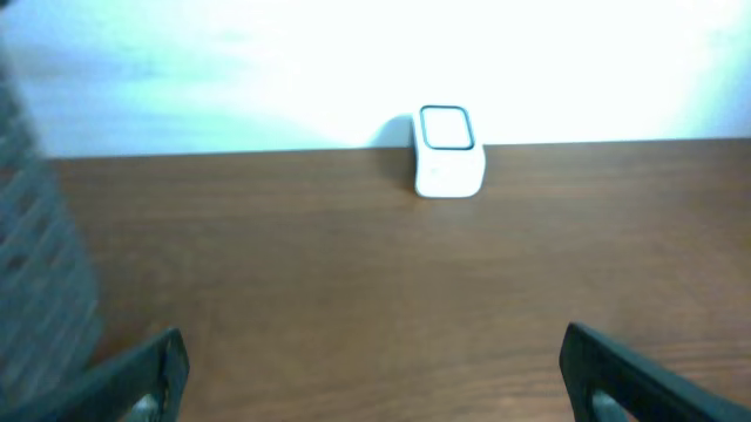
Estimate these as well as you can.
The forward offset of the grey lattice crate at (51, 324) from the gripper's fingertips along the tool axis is 13.8 cm.
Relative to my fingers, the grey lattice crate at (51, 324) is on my left.
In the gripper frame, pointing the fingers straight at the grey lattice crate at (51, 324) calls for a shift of 23.5 cm left and 12.0 cm down.
